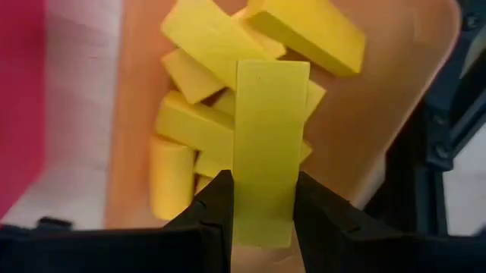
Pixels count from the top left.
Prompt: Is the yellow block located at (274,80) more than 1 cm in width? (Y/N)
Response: Y

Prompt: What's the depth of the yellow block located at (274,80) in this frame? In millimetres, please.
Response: The yellow block located at (274,80) appears at a camera distance of 79 mm.

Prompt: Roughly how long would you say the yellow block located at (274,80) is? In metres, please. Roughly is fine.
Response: At full length, the yellow block located at (274,80) measures close to 0.07 m.

